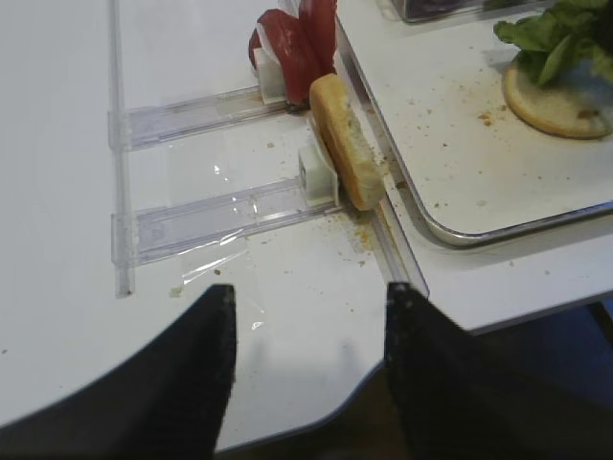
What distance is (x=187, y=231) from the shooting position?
36.1 centimetres

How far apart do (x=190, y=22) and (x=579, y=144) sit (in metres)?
0.39

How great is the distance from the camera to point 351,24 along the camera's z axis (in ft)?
1.54

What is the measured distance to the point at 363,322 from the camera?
12.49 inches

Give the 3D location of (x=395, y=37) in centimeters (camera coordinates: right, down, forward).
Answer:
(8.5, -16.6, 45.8)

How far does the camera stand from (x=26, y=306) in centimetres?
33.6

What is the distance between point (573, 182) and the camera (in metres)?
0.35

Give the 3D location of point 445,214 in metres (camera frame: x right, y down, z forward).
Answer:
(0.101, 0.004, 0.342)

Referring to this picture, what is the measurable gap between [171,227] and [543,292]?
272mm

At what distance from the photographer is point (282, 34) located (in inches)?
14.45

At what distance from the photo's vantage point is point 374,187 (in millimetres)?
313

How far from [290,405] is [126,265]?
0.16 meters

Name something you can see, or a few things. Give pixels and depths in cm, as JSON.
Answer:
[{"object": "worktop", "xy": [56, 240], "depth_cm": 36.5}]

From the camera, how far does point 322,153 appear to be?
0.33 metres

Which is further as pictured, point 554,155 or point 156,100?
point 156,100

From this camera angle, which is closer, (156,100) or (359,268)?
(359,268)

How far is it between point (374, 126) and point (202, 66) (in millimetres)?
184

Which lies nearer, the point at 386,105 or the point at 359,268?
the point at 359,268
